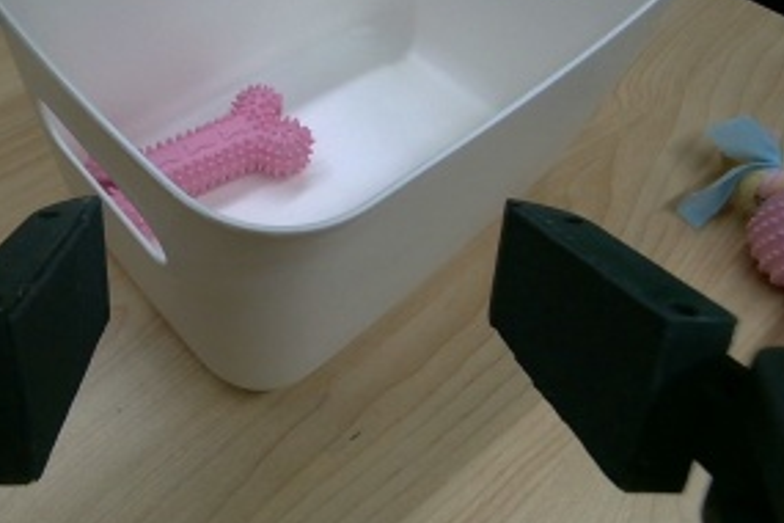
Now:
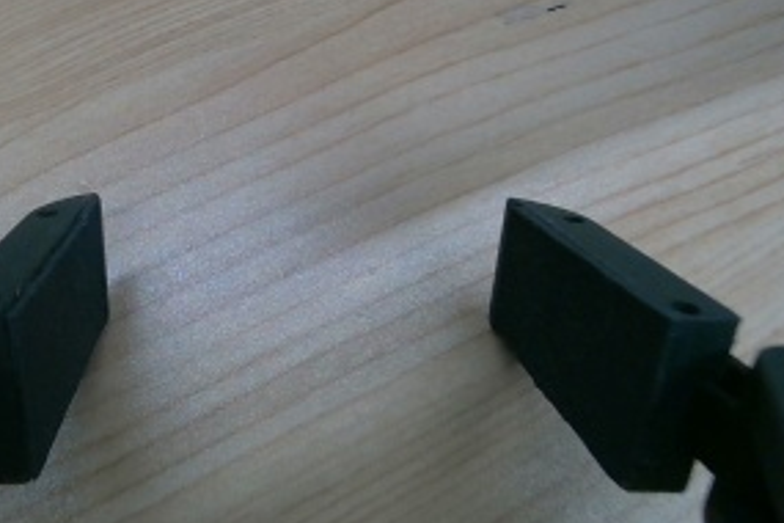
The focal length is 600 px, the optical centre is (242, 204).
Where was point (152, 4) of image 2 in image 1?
[132, 487]
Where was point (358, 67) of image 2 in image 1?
[255, 510]
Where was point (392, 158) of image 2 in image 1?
out of view
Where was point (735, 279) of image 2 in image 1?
out of view
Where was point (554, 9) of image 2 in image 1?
[353, 438]
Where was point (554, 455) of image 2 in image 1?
out of view
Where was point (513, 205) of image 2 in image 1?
out of view
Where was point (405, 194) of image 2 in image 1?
out of view
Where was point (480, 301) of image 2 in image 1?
out of view
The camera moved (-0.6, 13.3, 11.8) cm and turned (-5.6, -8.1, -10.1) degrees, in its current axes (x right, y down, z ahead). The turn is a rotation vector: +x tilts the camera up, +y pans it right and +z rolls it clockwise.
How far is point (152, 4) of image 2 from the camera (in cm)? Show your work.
Match in image 1: (132, 487)
Lens distortion: small
Without the rotation = (132, 487) rotated by (5.6, 8.1, 10.1) degrees = (180, 399)
Shift in y = 399 − 4 = 395 px
Pixels from centre = 399 − 204 = 195 px
Depth = (focal length × move down − pixels from centre × move ahead) ÷ shift = (600 × 13.3 − 195 × 11.8) ÷ 395 = (7980 − 2301) ÷ 395 = 5679 ÷ 395 = 14.4 cm
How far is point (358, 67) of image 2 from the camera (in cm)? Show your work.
Match in image 1: (255, 510)
Lens distortion: small
Without the rotation = (255, 510) rotated by (5.6, 8.1, 10.1) degrees = (291, 446)
Shift in y = 446 − 67 = 379 px
Pixels from centre = 446 − 204 = 242 px
Depth = (focal length × move down − pixels from centre × move ahead) ÷ shift = (600 × 13.3 − 242 × 11.8) ÷ 379 = (7980 − 2855.6) ÷ 379 = 5124.4 ÷ 379 = 13.5 cm
